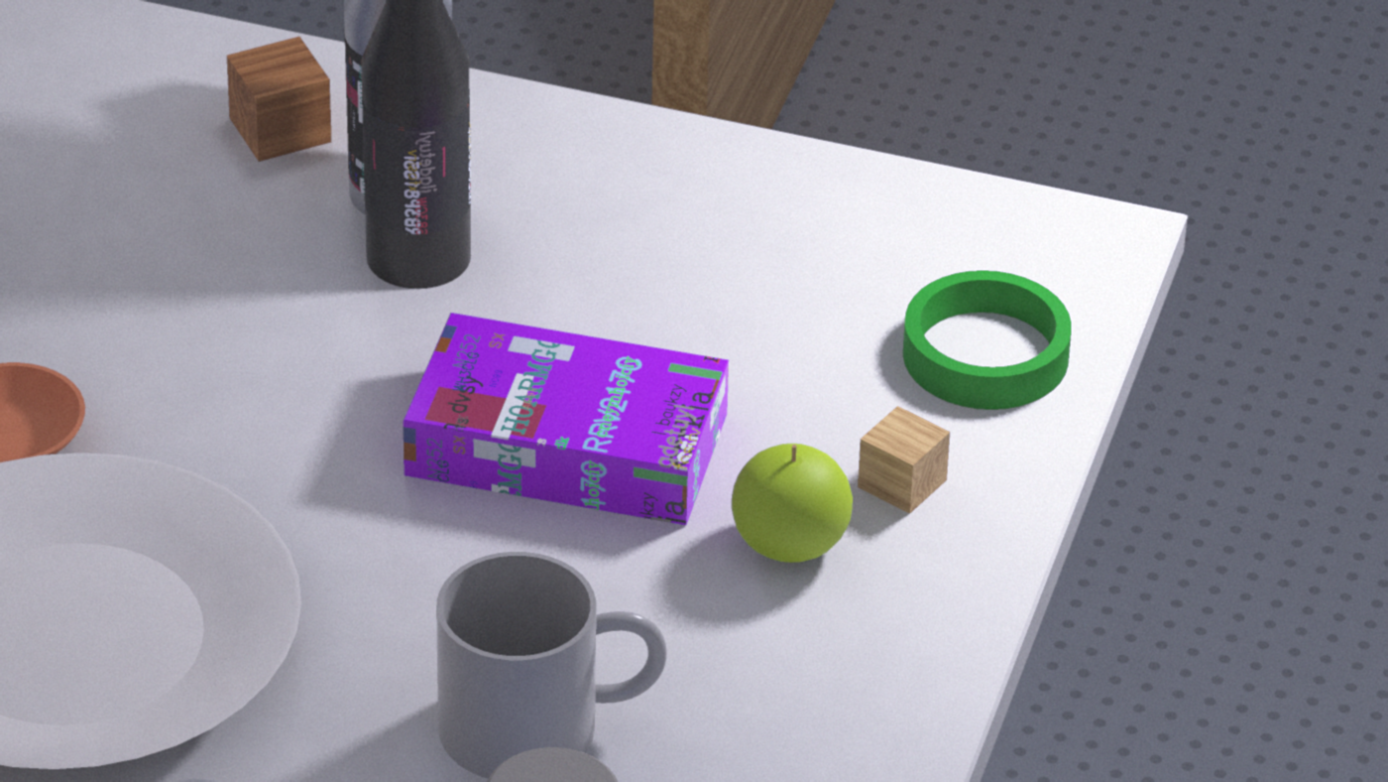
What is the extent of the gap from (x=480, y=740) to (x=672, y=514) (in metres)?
0.219

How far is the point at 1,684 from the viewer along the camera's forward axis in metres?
2.705

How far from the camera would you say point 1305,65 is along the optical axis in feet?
15.348

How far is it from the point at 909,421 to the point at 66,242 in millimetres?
512

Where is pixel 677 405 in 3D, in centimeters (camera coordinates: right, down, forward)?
(-0.9, 0.8, 282.9)

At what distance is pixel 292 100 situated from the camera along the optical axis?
3.034m

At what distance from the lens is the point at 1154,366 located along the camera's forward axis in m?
4.353

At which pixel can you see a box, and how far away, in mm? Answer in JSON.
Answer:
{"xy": [566, 418], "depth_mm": 2819}

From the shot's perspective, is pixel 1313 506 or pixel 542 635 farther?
pixel 1313 506

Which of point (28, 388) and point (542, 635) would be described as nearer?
point (542, 635)

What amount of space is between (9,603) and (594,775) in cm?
40.0

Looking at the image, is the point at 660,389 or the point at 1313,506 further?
the point at 1313,506

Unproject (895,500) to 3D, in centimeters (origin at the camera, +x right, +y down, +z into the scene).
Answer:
(10.9, 5.9, 282.8)

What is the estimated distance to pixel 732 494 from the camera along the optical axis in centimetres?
278.3

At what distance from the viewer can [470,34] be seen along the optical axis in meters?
4.687

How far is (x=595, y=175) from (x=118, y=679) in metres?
0.498

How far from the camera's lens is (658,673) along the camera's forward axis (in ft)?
8.771

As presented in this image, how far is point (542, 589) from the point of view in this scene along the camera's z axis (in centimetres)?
268.0
